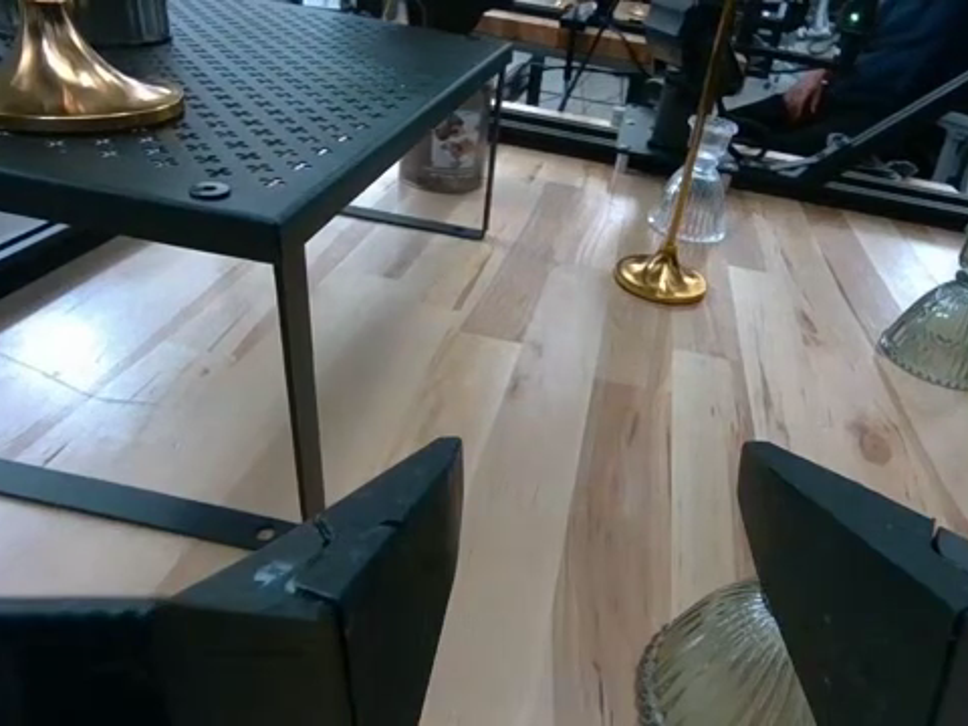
Please report the distance between the lens and the tall brass candlestick at x=652, y=275. Tell me briefly.
The range from the camera to the tall brass candlestick at x=652, y=275 is 47 cm.
How much lateral travel brings the tool tip in line with the tall brass candlestick at x=652, y=275? Tell me briefly.
Measured left/right from the fingertips, the tall brass candlestick at x=652, y=275 sits 6 cm right.
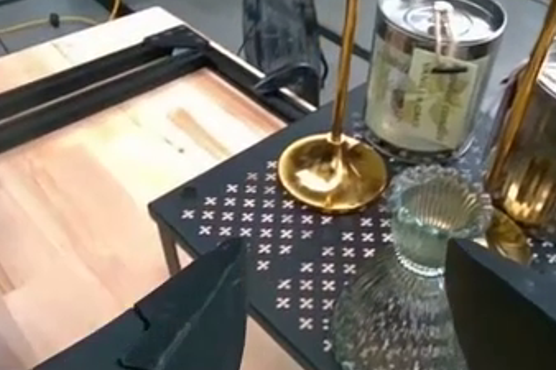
Please report the distance between the lens and the metal tin at x=440, y=20. Tell me briefly.
The range from the camera to the metal tin at x=440, y=20 is 30 cm.
How much lateral travel brings the tool tip in line with the metal tin at x=440, y=20? Tell me briefly.
Measured left/right from the fingertips, the metal tin at x=440, y=20 sits 6 cm right.
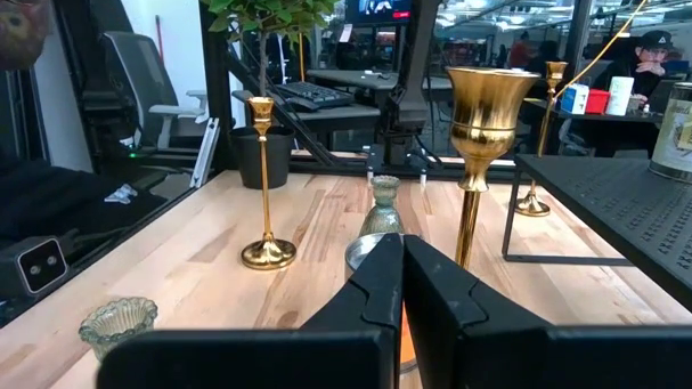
Please report the distance between the lens and the tall brass candlestick at x=269, y=253. Tell me briefly.
The range from the camera to the tall brass candlestick at x=269, y=253 is 45 cm.
How much lateral travel brings the tool tip in line with the tall brass candlestick at x=269, y=253? Tell me briefly.
Measured left/right from the fingertips, the tall brass candlestick at x=269, y=253 sits 14 cm left.
